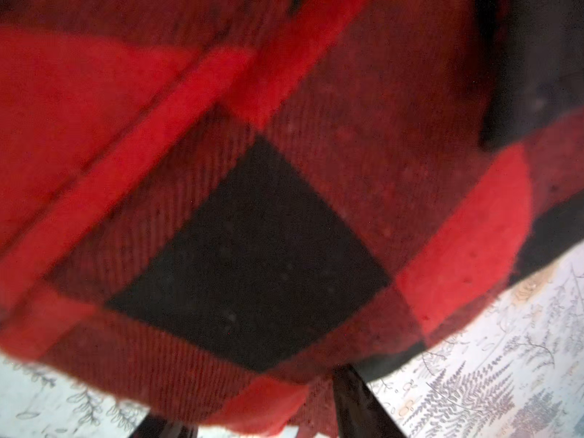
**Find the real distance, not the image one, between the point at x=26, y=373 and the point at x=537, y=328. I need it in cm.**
31.5 cm

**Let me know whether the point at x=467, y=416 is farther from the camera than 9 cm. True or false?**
true

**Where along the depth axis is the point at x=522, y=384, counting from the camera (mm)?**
242 mm

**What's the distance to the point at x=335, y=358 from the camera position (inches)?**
3.2 in

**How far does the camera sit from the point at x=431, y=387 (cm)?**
17.6 cm

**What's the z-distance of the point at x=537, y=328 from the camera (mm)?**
210 mm

